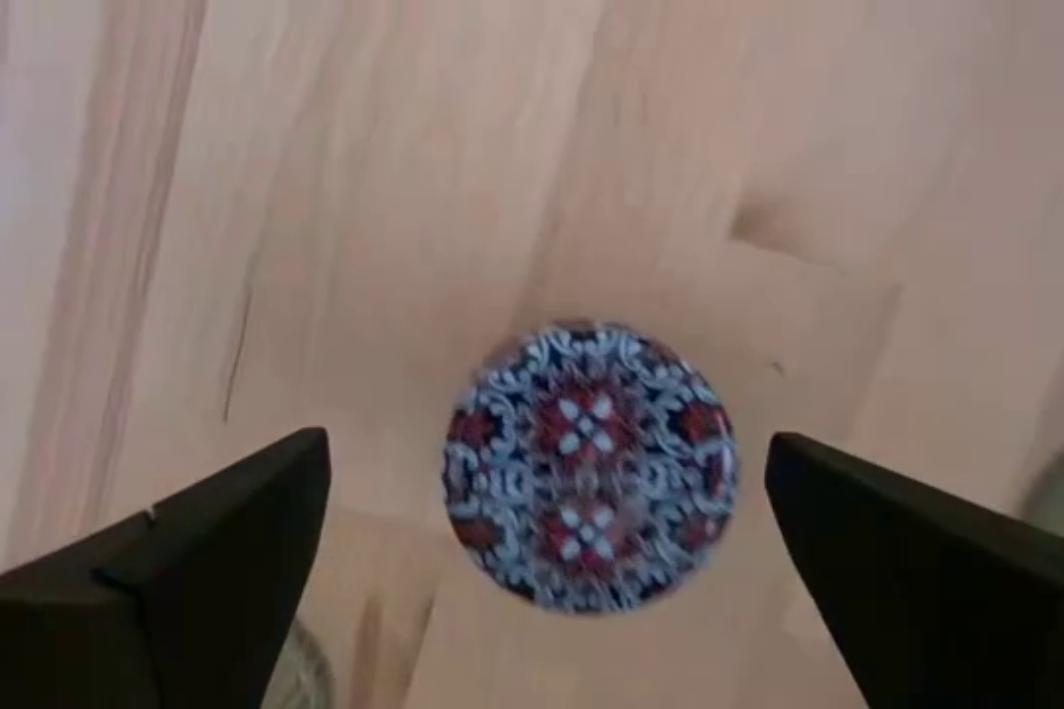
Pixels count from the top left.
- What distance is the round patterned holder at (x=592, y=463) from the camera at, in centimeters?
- about 12.6 centimeters
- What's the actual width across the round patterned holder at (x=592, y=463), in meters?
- about 0.058 meters
